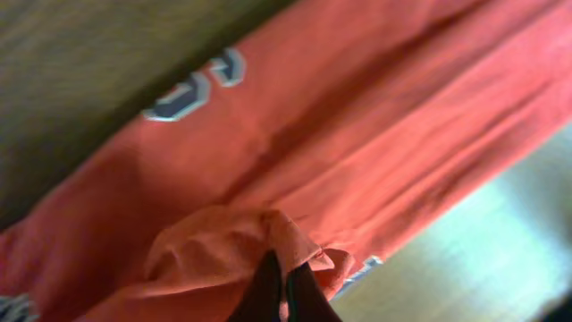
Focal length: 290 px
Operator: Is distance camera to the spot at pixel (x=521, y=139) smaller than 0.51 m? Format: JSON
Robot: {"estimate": true}
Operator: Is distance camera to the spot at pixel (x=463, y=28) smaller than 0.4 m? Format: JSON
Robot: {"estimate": true}
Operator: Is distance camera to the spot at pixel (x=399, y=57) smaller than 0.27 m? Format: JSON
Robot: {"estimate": true}
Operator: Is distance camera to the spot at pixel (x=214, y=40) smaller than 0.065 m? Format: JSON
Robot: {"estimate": false}
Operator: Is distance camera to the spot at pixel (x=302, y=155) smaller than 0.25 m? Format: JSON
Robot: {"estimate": true}
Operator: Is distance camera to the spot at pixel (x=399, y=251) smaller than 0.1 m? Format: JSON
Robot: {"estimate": false}
